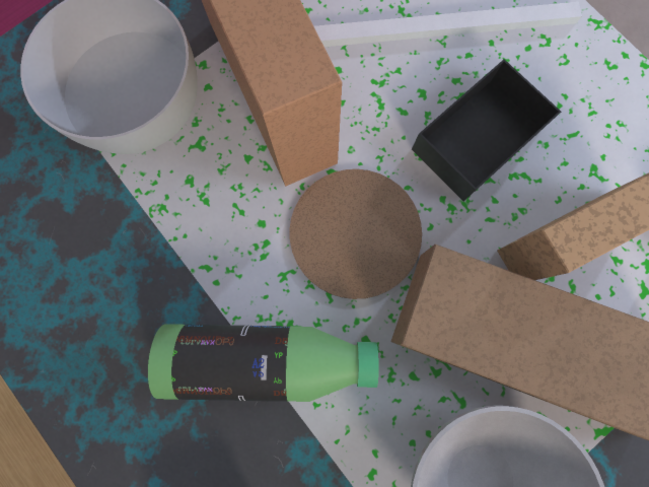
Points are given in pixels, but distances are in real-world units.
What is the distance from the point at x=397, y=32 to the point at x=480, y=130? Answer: 11cm
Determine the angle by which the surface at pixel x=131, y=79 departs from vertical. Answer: 90°
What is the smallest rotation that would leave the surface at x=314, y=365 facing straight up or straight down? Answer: 22°
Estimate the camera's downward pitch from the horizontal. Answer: 79°
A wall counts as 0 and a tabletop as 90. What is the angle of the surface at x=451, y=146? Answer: 90°
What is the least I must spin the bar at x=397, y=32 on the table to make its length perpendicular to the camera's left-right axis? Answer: 88°
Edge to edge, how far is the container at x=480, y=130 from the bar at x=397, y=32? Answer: 4cm
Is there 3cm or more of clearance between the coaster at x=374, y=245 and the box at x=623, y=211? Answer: Yes
